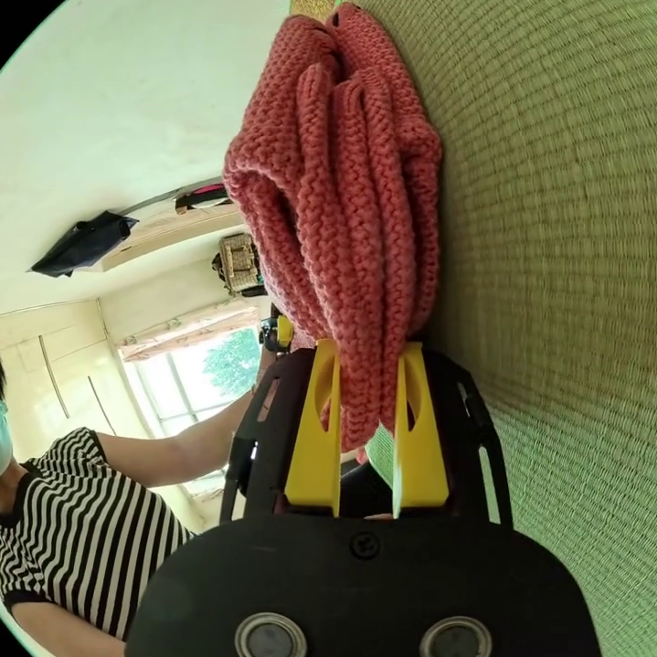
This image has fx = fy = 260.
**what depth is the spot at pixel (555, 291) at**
3.4 inches.

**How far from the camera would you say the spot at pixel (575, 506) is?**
2.9 inches.

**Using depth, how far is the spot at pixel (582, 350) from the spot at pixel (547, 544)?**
5.2 inches.

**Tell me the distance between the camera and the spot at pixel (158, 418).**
141.5 inches.

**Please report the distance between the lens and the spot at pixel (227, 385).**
139.0 inches.

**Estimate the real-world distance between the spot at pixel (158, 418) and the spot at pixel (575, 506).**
187.5 inches.

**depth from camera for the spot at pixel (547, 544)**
3.3 inches.

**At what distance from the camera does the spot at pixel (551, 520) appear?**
3.4 inches.

